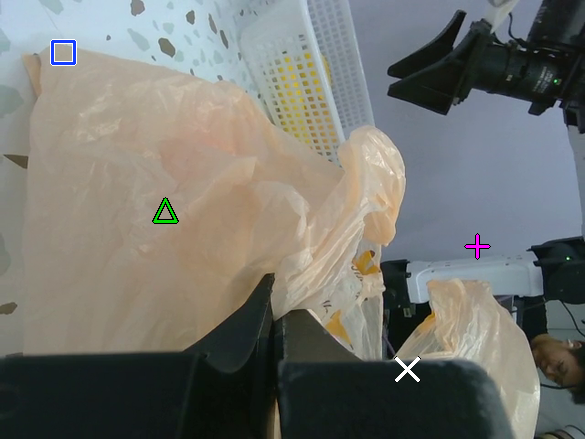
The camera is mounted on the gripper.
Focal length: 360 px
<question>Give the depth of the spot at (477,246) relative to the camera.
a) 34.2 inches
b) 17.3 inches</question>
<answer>a) 34.2 inches</answer>
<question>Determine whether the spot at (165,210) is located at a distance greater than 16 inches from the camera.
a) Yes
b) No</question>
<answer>b) No</answer>
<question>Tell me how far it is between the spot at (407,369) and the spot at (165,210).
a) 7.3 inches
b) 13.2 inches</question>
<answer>a) 7.3 inches</answer>
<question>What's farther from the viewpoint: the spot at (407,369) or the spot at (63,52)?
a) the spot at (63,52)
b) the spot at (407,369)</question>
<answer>a) the spot at (63,52)</answer>
